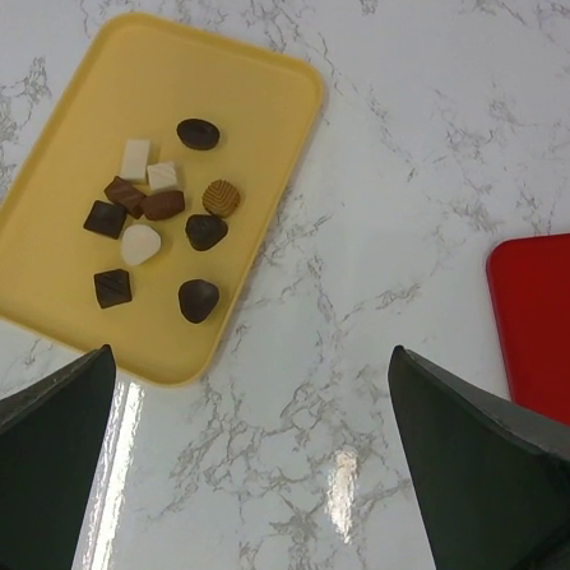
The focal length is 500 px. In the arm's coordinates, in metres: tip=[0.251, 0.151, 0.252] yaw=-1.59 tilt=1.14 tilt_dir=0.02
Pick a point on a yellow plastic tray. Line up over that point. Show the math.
Yellow plastic tray: pixel (151, 72)
Going straight down, the gripper lands at: (276, 407)
Gap right in the picture ~ -0.110 m
Gap up in the picture ~ 0.303 m
Picture right, in the arm's axes = (cos(yaw), sin(yaw)) = (cos(-1.59), sin(-1.59)) = (-0.019, -1.000)
Picture up, in the arm's axes = (-sin(yaw), cos(yaw)) = (1.000, -0.019)
Move = gap right * picture right + gap up * picture up = -0.110 * (-0.019, -1.000) + 0.303 * (1.000, -0.019) = (0.305, 0.104) m
Target = tip + move = (0.251, 0.151) + (0.305, 0.104) = (0.556, 0.255) m
Distance to move = sqrt(0.305**2 + 0.104**2) = 0.322 m
Already lined up (within 0.02 m)? 0.322 >= 0.02, so no
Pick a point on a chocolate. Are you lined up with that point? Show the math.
Chocolate: pixel (199, 295)
Going straight down, the gripper lands at: (276, 407)
Gap right in the picture ~ -0.057 m
Gap up in the picture ~ 0.083 m
Picture right, in the arm's axes = (cos(yaw), sin(yaw)) = (cos(-1.59), sin(-1.59)) = (-0.019, -1.000)
Picture up, in the arm's axes = (-sin(yaw), cos(yaw)) = (1.000, -0.019)
Move = gap right * picture right + gap up * picture up = -0.057 * (-0.019, -1.000) + 0.083 * (1.000, -0.019) = (0.084, 0.055) m
Target = tip + move = (0.251, 0.151) + (0.084, 0.055) = (0.335, 0.206) m
Distance to move = sqrt(0.084**2 + 0.055**2) = 0.100 m
Lined up (within 0.02 m)? 0.100 >= 0.02, so no
